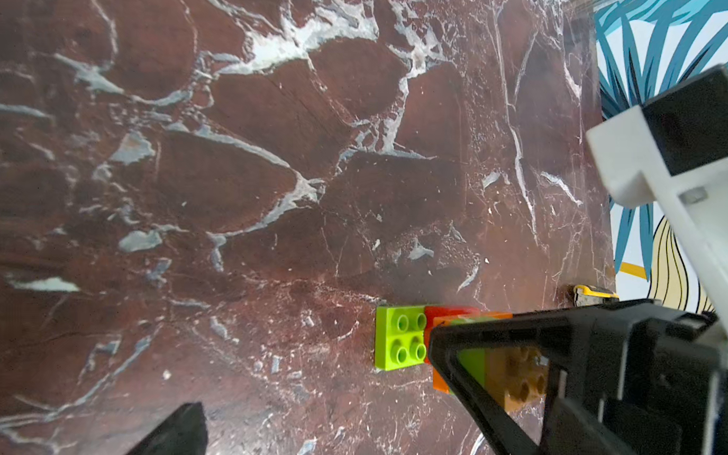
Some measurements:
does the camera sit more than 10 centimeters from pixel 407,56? Yes
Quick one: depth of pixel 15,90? As far as I can tell, pixel 15,90 is 11.4 centimeters from the camera.
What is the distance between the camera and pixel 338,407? In camera coordinates, pixel 338,407 has a depth of 18.7 centimeters.
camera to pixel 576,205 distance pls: From where the picture was taken, pixel 576,205 is about 44.3 centimeters away.
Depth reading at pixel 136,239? Relative to the camera, pixel 136,239 sits at a depth of 13.3 centimeters.
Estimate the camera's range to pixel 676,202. Pixel 676,202 is at a depth of 11.9 centimeters.
